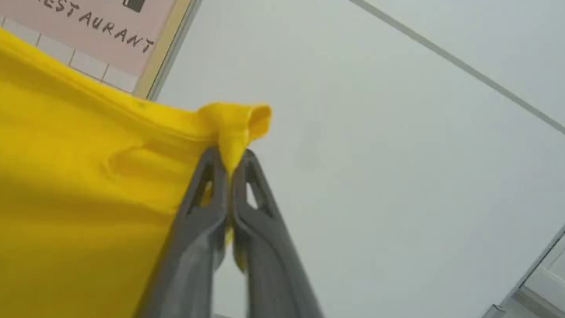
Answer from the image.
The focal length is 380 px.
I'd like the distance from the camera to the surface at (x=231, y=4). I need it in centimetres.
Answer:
66.5 cm
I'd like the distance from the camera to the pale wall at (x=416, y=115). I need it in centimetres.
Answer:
88.9 cm
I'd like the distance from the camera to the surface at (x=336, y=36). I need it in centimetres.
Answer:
75.2 cm
